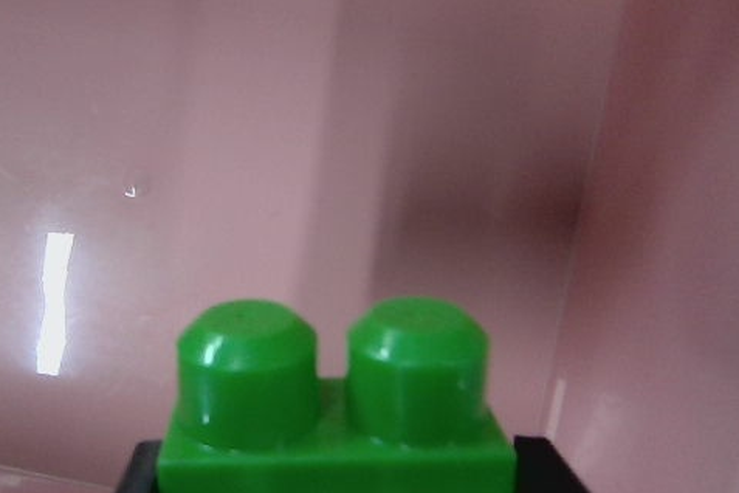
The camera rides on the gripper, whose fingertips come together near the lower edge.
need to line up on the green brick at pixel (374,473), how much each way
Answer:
0.2 inches right, 0.5 inches up
